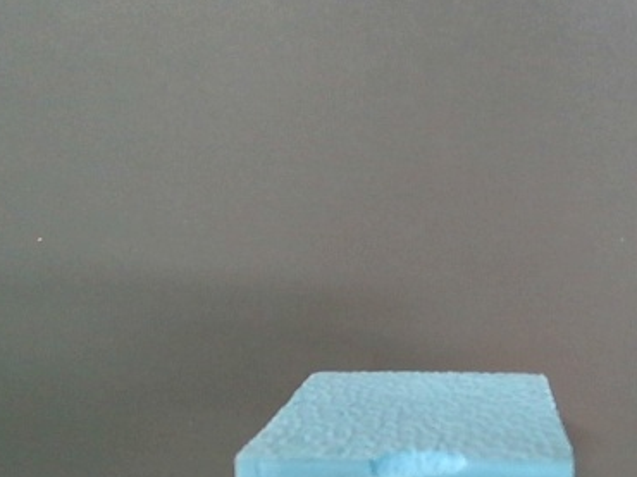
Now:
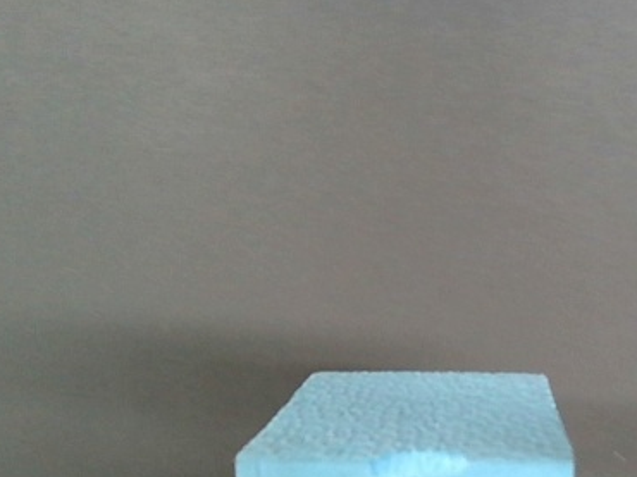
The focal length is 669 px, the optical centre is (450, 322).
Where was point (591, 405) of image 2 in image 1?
[600, 211]
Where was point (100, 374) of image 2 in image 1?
[328, 206]
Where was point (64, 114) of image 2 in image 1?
[306, 60]
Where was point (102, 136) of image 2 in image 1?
[327, 72]
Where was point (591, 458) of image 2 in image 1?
[600, 242]
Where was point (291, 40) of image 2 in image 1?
[429, 11]
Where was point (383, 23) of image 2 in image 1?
out of view
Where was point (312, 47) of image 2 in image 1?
[441, 15]
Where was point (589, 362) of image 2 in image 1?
[598, 186]
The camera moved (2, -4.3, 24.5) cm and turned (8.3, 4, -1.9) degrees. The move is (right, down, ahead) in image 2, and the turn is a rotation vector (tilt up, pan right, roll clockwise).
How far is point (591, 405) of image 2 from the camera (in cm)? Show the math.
In image 1: (600, 211)
Lens distortion: small
With the camera's turn undone = (600, 211) rotated by (-8.3, -4, 1.9) degrees = (552, 314)
Parallax in y = 314 - 405 = -91 px
Pixels from centre = 314 - 322 = -8 px
Depth = (focal length * move down - pixels from centre * move ahead) / parallax = (669 * (-4.3) - (-8) * 24.5) / (-91) = (-2876.7 - (-196)) / (-91) = -2680.7 / (-91) = 29.5 cm
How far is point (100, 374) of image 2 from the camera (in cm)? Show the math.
In image 1: (328, 206)
Lens distortion: small
With the camera's turn undone = (328, 206) rotated by (-8.3, -4, 1.9) degrees = (284, 298)
Parallax in x = 284 - 100 = 184 px
Pixels from centre = 284 - 450 = -166 px
Depth = (focal length * move right - pixels from centre * move ahead) / parallax = (669 * 2 - (-166) * 24.5) / 184 = (1338 - (-4067)) / 184 = 5405 / 184 = 29.4 cm
